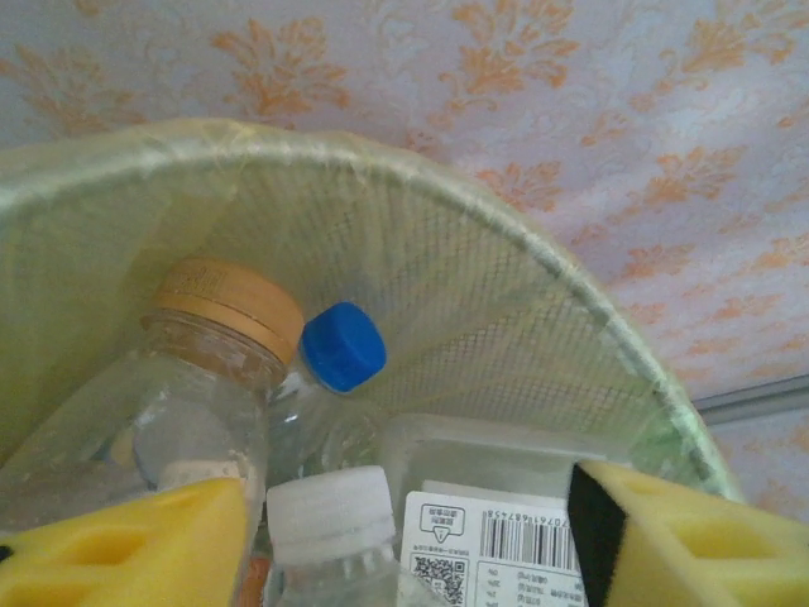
- Would a camera move just long enough to touch the blue-capped bottle near x=343, y=347 be too short to touch the white-capped bottle near x=331, y=521?
- No.
- If the photo is revealed on screen with a downward wipe, which of the white-capped bottle near x=331, y=521 or the blue-capped bottle near x=343, y=347 shows up first?
- The blue-capped bottle.
